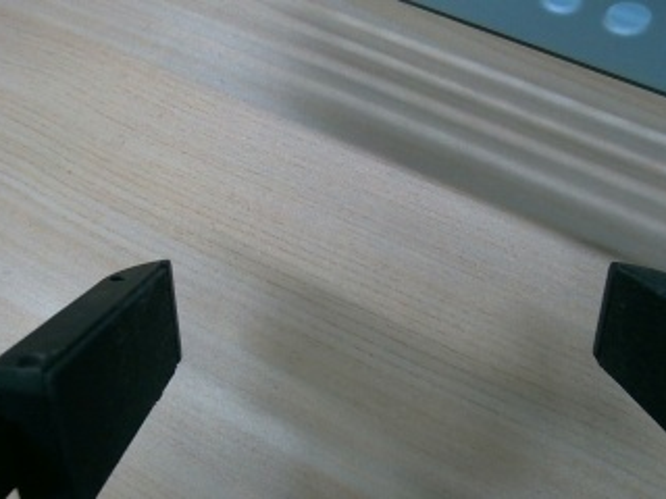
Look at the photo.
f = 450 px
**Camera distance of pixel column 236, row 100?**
Pixel column 236, row 100 sits about 0.133m away.

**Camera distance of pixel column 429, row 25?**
Pixel column 429, row 25 sits about 0.129m away.

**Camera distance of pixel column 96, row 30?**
Pixel column 96, row 30 sits about 0.144m away.

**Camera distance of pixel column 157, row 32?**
Pixel column 157, row 32 sits about 0.141m away.

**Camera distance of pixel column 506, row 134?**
Pixel column 506, row 134 sits about 0.121m away.

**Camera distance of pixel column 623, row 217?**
Pixel column 623, row 217 sits about 0.113m away.

